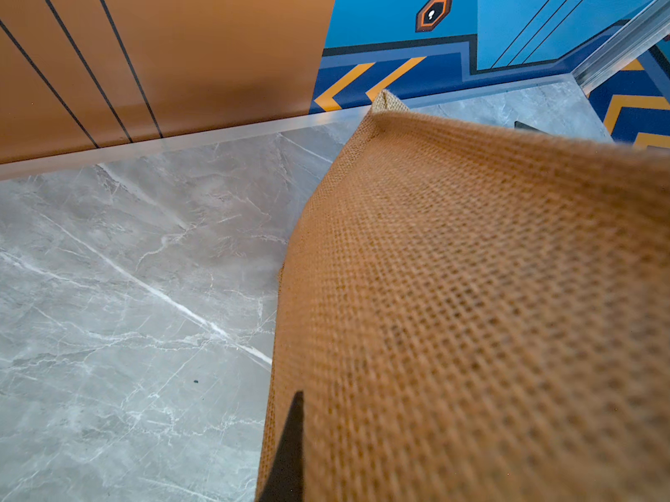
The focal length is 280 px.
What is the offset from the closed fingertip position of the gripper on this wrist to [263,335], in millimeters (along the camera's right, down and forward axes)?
(-69, 34, 197)

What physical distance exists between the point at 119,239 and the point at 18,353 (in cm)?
12.4

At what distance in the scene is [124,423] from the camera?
241 millimetres

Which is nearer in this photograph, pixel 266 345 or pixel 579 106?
pixel 266 345

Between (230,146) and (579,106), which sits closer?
(230,146)

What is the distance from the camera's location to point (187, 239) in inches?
11.68

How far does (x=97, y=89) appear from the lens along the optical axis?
25.4 cm

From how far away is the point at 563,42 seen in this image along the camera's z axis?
1.590 feet

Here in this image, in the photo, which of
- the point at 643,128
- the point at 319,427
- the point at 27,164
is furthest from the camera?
the point at 643,128

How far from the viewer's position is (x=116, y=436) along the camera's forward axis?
0.236 meters

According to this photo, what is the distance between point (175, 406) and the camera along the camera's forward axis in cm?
25.5

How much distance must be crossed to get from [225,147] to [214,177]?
1.61 inches

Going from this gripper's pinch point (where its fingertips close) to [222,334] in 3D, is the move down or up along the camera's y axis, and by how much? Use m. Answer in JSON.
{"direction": "down", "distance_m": 0.031}

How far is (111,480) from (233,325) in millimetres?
152

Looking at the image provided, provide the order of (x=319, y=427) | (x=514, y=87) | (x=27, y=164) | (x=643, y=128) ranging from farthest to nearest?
(x=643, y=128)
(x=514, y=87)
(x=27, y=164)
(x=319, y=427)

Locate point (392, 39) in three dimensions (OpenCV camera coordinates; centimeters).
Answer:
(6.8, -24.0, 34.4)

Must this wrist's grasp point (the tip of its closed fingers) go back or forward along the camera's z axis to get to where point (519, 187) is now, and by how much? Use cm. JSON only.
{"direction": "back", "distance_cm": 2.3}

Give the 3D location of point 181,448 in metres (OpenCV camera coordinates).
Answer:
(-0.141, 0.169, 0.248)

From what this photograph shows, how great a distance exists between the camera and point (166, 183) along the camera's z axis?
306 millimetres

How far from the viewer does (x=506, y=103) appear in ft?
1.609

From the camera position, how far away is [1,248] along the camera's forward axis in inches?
9.72

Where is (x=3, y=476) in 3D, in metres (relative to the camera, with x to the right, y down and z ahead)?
(-0.270, 0.173, 0.209)

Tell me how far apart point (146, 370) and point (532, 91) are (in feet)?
2.266

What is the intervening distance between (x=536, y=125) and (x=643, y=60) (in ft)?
0.798

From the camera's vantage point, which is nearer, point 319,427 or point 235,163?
point 319,427

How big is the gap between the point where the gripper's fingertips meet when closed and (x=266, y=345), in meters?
0.210

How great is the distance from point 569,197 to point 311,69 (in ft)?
1.130
